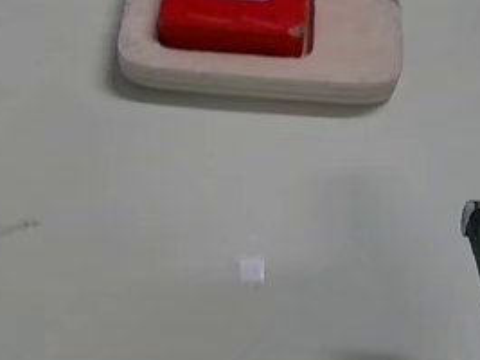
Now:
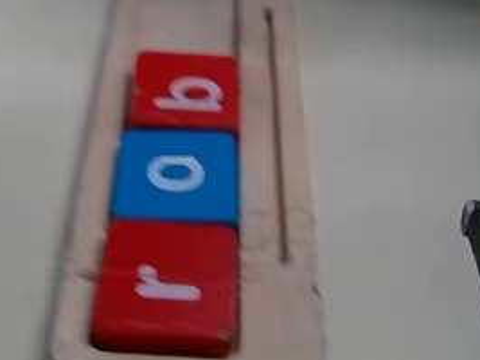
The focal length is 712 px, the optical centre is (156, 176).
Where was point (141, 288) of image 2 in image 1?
out of view
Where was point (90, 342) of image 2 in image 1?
[157, 39]
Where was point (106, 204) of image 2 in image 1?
out of view
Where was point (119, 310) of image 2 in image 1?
[187, 7]
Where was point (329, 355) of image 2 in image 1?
[407, 66]
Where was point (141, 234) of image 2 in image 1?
out of view
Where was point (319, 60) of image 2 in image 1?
out of view
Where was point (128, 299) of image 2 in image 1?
out of view
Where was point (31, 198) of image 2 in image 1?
out of view
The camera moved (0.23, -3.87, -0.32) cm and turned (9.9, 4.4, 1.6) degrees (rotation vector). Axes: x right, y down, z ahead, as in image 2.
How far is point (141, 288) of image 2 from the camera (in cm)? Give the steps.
Same point in image 1: out of view, so can't triangulate
Depth ≈ 15.9 cm
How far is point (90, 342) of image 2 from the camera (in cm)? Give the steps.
Same point in image 1: (157, 39)
Lens distortion: small
Corrected for the turn = (157, 39) rotated by (-9.9, -4.4, -1.6) degrees = (100, 164)
Disparity in y = 164 - 342 = -178 px
Pixels from centre = 164 - 176 = -12 px
Depth = (focal length * move down - pixels from centre * move ahead) / disparity = (712 * (-3.87) - (-12) * (-0.32)) / (-178) = (-2755.44 - 3.84) / (-178) = -2759.28 / (-178) = 15.5 cm
